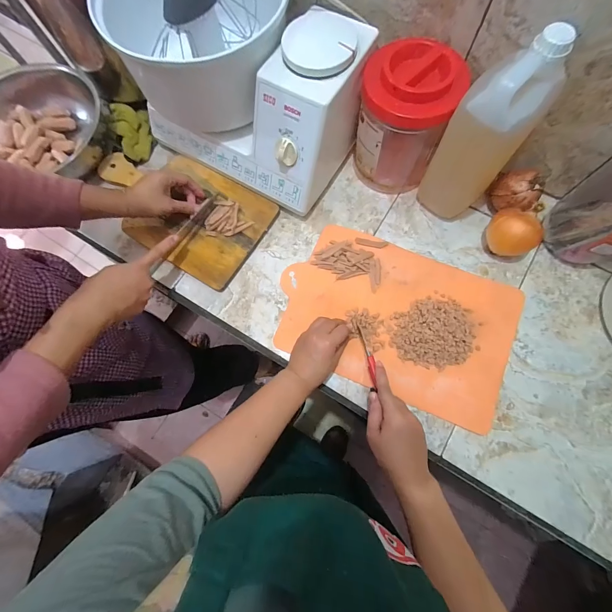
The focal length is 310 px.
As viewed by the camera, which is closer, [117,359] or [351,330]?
[351,330]

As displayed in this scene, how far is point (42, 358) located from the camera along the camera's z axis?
33.7 centimetres

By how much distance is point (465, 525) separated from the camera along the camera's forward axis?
3.546 feet

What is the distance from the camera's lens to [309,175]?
0.480 metres

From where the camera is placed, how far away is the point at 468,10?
15.63 inches

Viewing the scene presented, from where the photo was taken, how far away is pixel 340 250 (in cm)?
51.5

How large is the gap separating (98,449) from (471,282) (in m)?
1.287

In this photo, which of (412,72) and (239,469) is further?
(412,72)

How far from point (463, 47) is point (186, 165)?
478 millimetres

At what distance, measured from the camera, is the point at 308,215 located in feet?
1.848

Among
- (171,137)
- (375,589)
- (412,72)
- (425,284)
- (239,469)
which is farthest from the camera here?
(171,137)

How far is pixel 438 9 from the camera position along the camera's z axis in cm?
41.4

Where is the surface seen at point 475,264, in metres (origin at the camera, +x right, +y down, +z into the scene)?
(0.286, -0.070, 0.523)

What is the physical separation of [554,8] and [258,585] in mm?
631

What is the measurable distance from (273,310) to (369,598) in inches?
14.68

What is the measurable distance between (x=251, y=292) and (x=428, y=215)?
34.0cm

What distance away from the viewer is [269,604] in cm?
20.0

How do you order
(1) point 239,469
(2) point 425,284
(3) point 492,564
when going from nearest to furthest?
(1) point 239,469
(2) point 425,284
(3) point 492,564

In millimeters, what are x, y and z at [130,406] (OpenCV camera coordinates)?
(-342, 196, 605)

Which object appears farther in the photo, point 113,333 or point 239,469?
point 113,333

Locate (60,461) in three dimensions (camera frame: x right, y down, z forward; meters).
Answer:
(-0.740, 0.469, 0.933)

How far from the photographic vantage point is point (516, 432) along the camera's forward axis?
454 mm

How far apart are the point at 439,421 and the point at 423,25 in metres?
0.570
